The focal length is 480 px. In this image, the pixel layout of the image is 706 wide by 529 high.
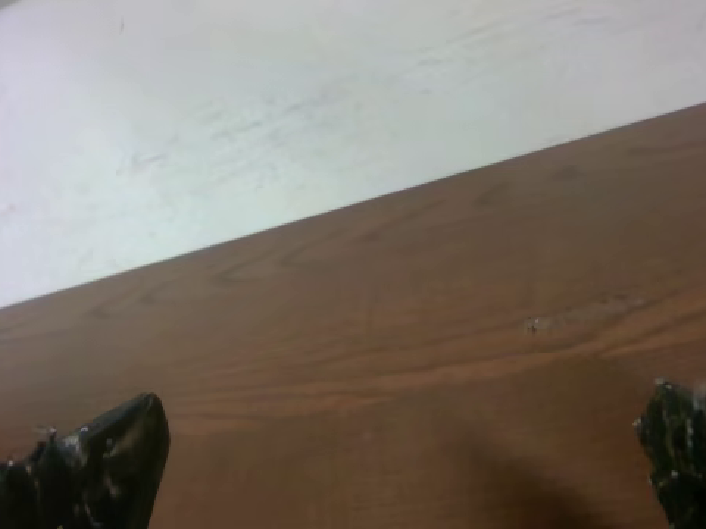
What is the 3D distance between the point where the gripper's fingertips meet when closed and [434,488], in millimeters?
191

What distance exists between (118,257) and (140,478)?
0.73 meters

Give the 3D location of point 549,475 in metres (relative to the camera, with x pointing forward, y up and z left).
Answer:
(0.239, -0.110, -0.102)

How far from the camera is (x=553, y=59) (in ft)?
1.65

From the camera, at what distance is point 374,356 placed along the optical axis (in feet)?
1.20

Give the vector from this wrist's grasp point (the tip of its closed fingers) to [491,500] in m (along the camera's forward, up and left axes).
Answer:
(0.146, -0.088, -0.064)

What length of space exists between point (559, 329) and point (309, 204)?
1.338 feet

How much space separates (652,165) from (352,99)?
1.085 feet

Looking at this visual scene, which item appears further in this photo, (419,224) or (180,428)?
(419,224)

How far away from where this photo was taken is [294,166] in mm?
620

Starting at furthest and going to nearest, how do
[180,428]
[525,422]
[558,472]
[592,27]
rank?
[592,27]
[180,428]
[525,422]
[558,472]

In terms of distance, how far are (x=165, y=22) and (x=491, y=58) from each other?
365mm

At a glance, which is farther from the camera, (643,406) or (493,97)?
(493,97)

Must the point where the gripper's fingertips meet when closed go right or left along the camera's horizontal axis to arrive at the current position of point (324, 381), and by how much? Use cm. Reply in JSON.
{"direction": "left", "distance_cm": 2.9}

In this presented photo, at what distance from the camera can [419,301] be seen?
39.9cm

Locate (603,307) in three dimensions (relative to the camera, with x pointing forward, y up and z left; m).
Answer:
(0.316, -0.030, -0.174)

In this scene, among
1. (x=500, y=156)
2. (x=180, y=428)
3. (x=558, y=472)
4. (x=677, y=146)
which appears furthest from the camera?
(x=500, y=156)

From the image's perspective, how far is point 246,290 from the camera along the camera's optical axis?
0.53 meters

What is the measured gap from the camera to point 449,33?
0.51 metres

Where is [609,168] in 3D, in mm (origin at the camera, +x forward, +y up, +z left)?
(460, 97, -260)

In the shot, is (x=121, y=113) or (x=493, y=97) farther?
(x=121, y=113)

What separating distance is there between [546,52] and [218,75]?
0.37m

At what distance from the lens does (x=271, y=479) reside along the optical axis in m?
0.31

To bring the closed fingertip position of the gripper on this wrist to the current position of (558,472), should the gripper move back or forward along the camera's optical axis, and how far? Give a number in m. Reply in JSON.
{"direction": "forward", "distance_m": 0.144}

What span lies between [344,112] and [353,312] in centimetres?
26.9

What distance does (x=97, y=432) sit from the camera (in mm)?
80

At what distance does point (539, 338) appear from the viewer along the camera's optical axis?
0.32 m
